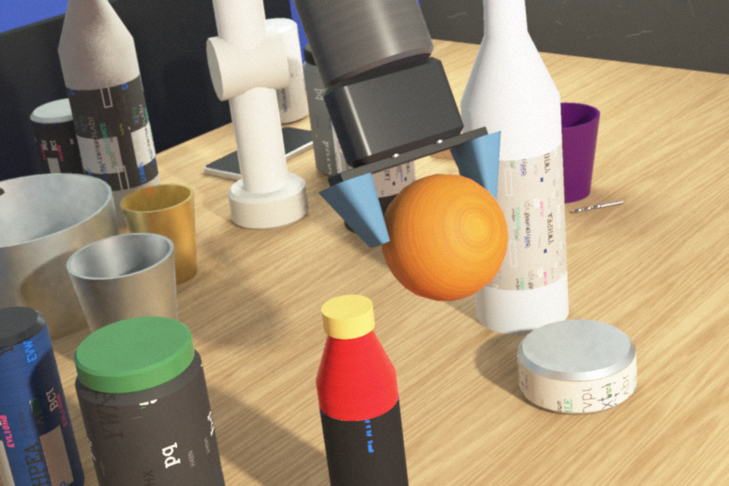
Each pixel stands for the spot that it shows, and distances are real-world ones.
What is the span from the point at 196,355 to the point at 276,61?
481 mm

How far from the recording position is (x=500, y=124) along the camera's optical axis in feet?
2.895

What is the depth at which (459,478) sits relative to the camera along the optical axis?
2.595 feet

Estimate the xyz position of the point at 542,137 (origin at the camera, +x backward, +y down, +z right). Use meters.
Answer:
(-0.891, -0.079, 0.133)

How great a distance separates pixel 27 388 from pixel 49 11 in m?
4.953

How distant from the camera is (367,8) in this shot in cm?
69.8

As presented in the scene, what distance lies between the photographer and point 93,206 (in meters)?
1.134

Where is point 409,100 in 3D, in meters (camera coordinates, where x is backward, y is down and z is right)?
(-0.725, -0.087, 0.028)

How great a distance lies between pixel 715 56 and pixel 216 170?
0.643m

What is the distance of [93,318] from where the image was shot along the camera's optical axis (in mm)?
917

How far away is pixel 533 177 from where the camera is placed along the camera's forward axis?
90.0 centimetres

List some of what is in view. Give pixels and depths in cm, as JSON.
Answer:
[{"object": "cup", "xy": [166, 221], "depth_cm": 107.3}]

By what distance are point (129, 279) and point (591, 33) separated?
91.2 cm

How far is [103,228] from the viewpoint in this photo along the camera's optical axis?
1.046 m

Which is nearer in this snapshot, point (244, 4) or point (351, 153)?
point (351, 153)

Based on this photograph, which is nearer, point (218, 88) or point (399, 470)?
point (399, 470)

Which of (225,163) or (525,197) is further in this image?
(225,163)

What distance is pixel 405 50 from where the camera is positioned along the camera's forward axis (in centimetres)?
70.2
